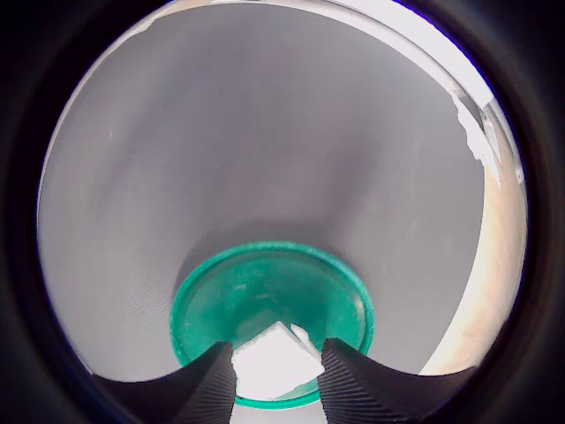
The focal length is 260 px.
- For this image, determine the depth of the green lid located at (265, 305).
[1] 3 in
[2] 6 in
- [1]
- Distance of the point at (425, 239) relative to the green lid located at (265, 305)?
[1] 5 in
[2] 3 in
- [2]
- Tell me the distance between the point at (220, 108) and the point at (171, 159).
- 1 in
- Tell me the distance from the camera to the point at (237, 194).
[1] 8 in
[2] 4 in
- [2]
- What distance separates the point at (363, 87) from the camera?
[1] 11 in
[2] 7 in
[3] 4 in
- [3]
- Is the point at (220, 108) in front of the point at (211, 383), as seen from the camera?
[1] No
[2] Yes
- [1]
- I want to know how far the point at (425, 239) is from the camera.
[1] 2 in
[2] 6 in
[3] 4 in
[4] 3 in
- [3]
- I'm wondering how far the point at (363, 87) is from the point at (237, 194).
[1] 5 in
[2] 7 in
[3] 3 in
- [3]
